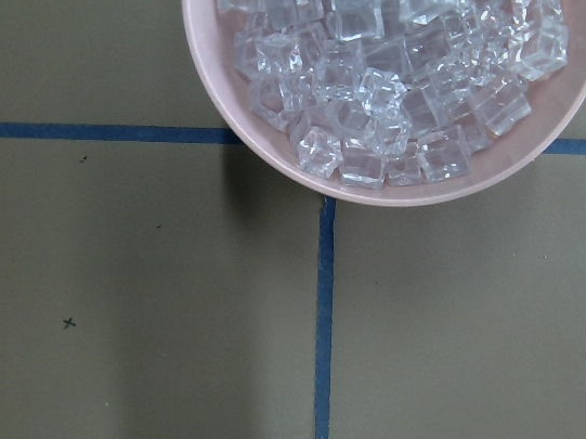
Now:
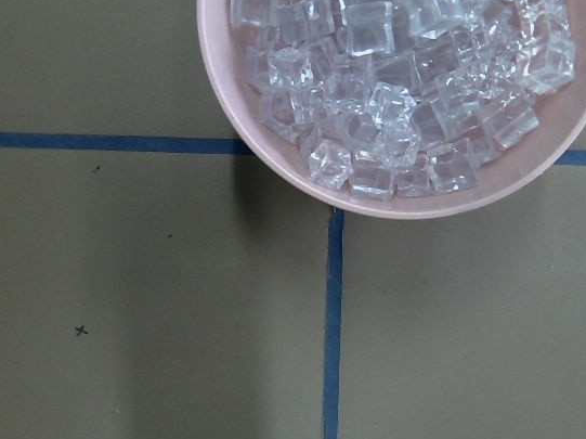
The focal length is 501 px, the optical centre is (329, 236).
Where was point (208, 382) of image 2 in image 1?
[198, 374]
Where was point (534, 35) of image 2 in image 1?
[526, 20]
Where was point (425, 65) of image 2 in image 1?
[415, 51]
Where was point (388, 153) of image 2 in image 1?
[378, 140]
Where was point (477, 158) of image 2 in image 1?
[468, 146]
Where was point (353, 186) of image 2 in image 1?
[343, 175]
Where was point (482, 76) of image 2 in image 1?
[474, 62]
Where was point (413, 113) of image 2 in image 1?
[403, 99]
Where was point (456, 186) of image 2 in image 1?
[448, 175]
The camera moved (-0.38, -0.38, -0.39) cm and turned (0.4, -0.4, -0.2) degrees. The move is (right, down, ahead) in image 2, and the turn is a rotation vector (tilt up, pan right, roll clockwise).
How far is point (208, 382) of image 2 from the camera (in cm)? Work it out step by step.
Same point in image 1: (198, 374)
Lens distortion: small
Without the rotation = (198, 374) rotated by (-0.4, 0.4, 0.2) degrees = (201, 377)
Parallax in x = 201 - 208 = -7 px, too small to triangulate
Depth by eye: about 33.6 cm
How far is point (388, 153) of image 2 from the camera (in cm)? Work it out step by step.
Same point in image 1: (378, 140)
Lens distortion: small
Without the rotation = (378, 140) rotated by (-0.4, 0.4, 0.2) degrees = (382, 144)
Parallax in y = 144 - 153 = -9 px, too small to triangulate
Depth by eye: about 27.8 cm
